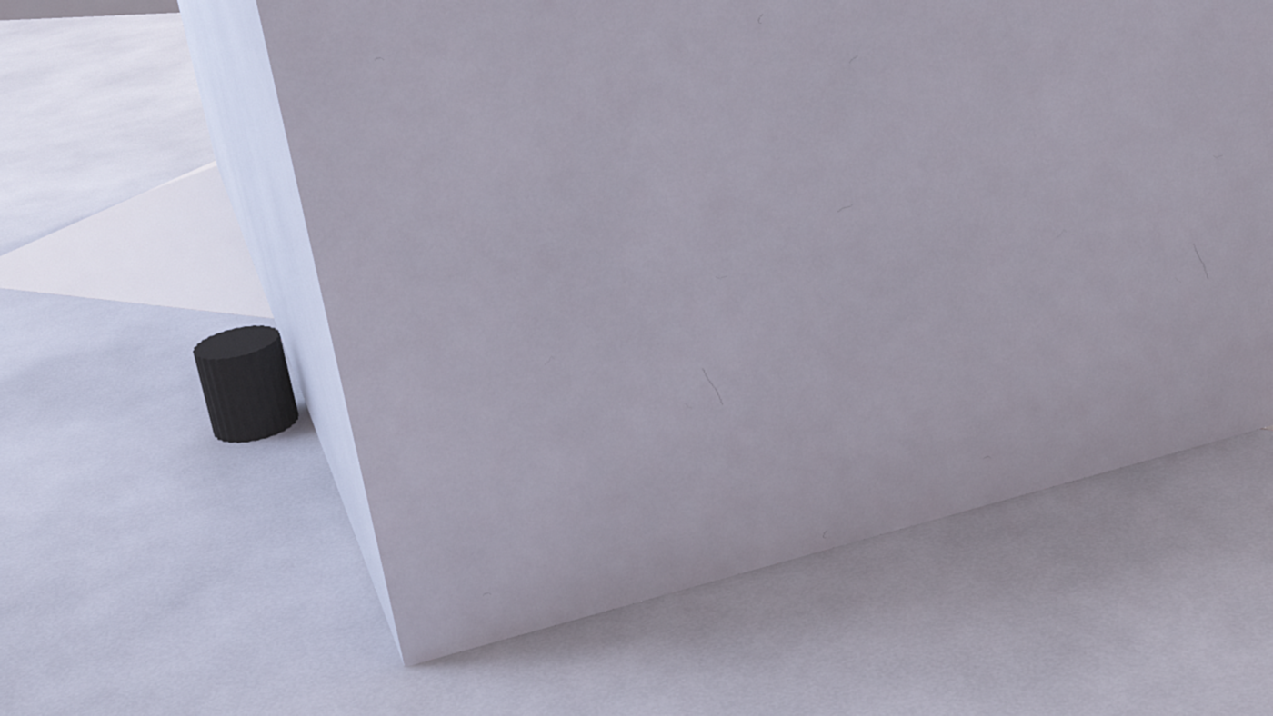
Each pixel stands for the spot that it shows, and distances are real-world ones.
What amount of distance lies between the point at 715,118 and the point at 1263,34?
109 millimetres

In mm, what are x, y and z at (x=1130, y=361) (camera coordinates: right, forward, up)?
(97, 381, -1)

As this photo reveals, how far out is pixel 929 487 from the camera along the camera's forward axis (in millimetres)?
378

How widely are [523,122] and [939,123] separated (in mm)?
78

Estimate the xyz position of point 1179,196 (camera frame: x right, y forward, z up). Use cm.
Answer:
(10.4, 37.2, 3.1)

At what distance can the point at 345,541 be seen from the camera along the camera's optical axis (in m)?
0.410

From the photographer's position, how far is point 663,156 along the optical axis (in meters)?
0.340

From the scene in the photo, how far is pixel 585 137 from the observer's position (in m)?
0.334

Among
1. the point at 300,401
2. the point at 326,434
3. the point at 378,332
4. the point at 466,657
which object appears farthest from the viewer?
the point at 300,401

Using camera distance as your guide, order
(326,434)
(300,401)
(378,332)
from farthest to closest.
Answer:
1. (300,401)
2. (326,434)
3. (378,332)

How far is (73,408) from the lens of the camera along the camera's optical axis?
50.8 cm

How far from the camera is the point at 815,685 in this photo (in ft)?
1.089

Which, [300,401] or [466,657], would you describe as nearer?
[466,657]

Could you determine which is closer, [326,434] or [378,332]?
[378,332]

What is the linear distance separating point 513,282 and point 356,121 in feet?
0.131

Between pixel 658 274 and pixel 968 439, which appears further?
pixel 968 439

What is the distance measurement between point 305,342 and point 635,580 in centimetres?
9.8

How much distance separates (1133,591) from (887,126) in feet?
0.309

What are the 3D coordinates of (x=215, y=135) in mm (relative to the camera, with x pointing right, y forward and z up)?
(-143, 658, 76)

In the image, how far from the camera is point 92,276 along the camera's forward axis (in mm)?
613

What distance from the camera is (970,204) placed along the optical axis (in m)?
0.360

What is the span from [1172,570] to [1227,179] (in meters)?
0.079

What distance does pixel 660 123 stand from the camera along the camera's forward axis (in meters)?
0.338
